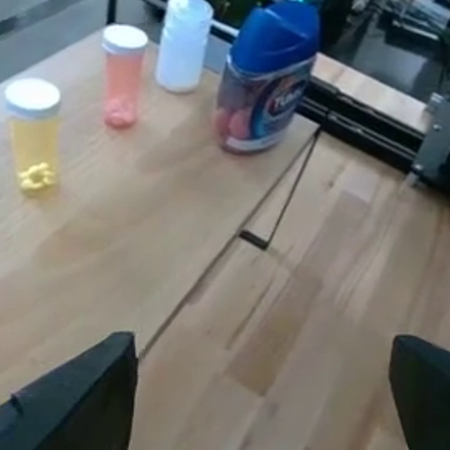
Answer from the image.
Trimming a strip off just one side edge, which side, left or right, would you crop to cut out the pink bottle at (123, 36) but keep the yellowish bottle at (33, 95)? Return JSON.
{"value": "right"}
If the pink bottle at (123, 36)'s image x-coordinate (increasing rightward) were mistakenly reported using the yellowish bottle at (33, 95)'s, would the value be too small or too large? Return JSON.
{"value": "too small"}
